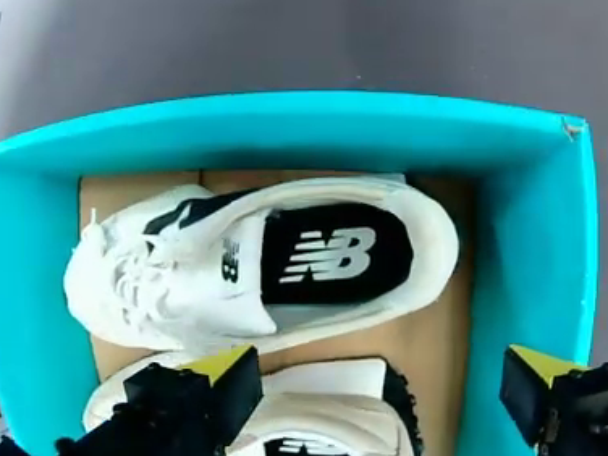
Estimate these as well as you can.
Q1. the depth at the spot at pixel 371,348 in cm? A rough figure will do. Reply in plain English.
A1. The depth is 24 centimeters.

Q2. The spot at pixel 371,348 from the spot at pixel 419,335, distance in cm? A rough figure will do. Reply in plain English.
A2. Approximately 4 centimeters.

Q3. Quick one: depth of the spot at pixel 232,325 in cm? A rough figure will do. Reply in plain English.
A3. Depth: 15 centimeters.

Q4. Does the spot at pixel 240,49 lie beyond 10 centimeters of the camera?
A4. yes

Q5. More than 10 centimeters between the camera and the spot at pixel 311,209?
A5. yes

